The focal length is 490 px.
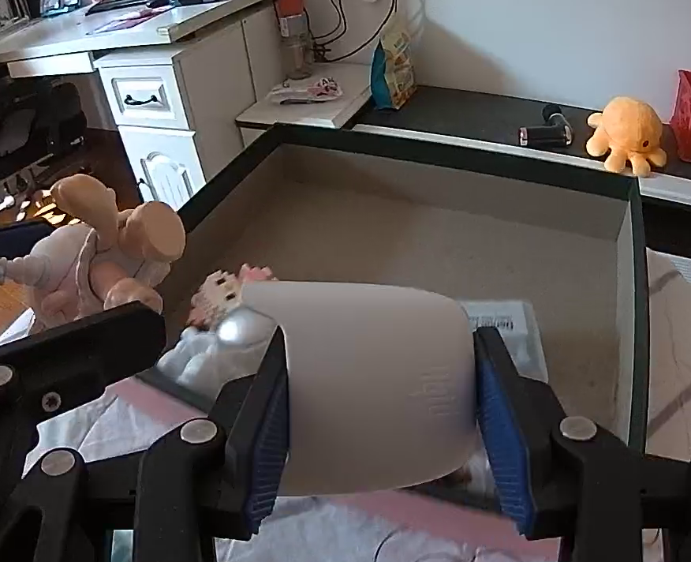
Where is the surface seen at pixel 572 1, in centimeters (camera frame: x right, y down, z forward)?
(55.8, -68.0, 96.3)

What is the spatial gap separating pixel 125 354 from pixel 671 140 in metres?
1.259

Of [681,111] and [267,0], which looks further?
[267,0]

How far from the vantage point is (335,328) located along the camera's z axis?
0.094 meters

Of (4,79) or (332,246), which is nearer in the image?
(332,246)

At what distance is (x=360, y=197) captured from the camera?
1.236ft

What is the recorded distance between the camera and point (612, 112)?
0.884m

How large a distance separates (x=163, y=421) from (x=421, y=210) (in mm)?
233

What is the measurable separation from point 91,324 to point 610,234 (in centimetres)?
32.4

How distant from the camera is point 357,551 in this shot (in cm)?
19.6

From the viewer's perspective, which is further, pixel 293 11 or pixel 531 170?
pixel 293 11

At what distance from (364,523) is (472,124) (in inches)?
41.73

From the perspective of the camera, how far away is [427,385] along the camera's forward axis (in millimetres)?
92

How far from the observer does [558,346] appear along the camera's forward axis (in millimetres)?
257

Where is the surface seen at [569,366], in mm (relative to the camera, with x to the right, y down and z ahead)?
(121, 50, 246)

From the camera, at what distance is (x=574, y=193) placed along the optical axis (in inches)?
11.92

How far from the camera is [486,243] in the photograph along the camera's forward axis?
0.326m

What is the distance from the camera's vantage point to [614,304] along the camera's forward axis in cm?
27.2

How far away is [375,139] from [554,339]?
191 mm

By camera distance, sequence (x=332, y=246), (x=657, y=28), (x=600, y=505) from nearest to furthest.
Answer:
(x=600, y=505) → (x=332, y=246) → (x=657, y=28)

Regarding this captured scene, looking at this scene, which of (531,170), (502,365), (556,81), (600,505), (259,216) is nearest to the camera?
(600,505)

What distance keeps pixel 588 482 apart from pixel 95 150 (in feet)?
8.151

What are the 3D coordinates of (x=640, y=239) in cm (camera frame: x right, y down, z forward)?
(16.9, -2.0, 24.3)
